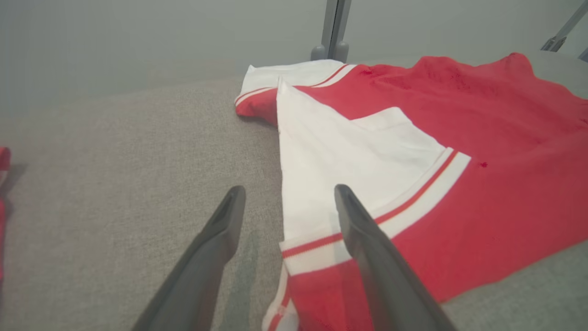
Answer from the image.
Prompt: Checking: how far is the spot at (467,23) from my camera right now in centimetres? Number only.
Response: 69.4

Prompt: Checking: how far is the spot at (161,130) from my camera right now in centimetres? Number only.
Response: 20.6

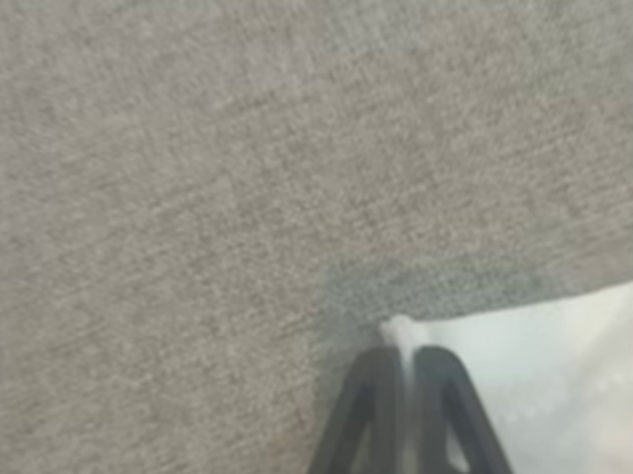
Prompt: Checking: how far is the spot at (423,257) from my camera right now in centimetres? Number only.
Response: 10.9

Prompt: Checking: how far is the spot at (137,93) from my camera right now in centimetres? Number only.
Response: 12.1

